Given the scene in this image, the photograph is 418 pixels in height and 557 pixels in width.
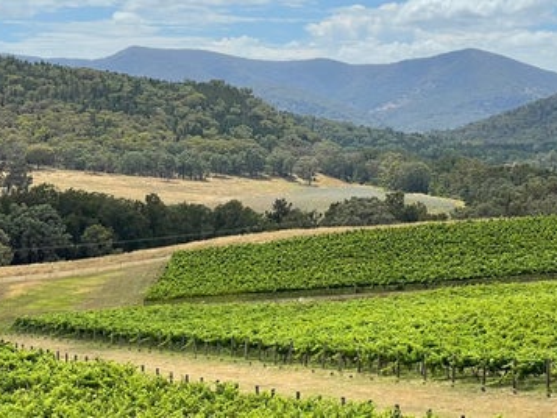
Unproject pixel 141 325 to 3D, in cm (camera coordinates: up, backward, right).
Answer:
(-712, -6497, -835)

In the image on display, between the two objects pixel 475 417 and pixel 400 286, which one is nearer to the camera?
pixel 475 417

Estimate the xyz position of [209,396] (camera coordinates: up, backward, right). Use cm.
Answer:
(-634, -3558, -230)

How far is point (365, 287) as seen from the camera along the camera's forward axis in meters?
79.3

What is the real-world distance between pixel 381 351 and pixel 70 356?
21556mm

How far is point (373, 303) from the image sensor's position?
228ft

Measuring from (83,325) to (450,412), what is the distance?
37.3 metres

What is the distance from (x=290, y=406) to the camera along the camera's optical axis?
32.8 meters

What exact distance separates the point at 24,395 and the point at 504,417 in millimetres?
16408

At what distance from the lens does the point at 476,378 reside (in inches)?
1649

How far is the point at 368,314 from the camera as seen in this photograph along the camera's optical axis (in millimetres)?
61301

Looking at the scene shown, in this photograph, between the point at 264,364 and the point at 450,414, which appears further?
the point at 264,364

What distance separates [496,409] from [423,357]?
872 cm

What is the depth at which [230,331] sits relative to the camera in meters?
58.8

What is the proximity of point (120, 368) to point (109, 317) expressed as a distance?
2936cm

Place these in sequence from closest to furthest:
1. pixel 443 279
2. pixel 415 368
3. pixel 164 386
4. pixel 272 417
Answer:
pixel 272 417, pixel 164 386, pixel 415 368, pixel 443 279

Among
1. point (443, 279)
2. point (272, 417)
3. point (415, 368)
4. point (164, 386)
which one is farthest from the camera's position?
point (443, 279)

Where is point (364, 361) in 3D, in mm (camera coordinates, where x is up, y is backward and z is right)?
(-6877, -47061, 3873)

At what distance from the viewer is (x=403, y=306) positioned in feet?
214

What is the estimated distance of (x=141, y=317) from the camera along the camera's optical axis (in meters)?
70.3

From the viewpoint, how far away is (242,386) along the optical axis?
149 ft

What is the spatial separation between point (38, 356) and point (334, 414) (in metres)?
21.5
